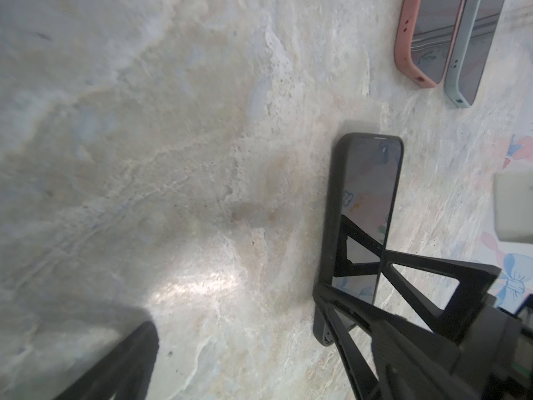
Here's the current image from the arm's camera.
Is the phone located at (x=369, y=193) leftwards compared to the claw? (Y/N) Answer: N
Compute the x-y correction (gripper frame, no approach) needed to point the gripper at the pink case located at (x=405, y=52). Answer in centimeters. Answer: right by 10.1, up by 10.7
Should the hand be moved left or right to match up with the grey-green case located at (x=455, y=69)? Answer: right
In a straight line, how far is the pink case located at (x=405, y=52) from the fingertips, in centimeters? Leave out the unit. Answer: 19.0
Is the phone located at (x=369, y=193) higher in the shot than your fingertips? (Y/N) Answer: Y
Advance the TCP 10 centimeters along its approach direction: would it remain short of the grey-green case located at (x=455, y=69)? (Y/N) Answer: Y
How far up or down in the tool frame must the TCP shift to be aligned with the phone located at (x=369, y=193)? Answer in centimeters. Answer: up by 2.3
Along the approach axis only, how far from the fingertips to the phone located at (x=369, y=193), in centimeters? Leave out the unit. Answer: 8.4
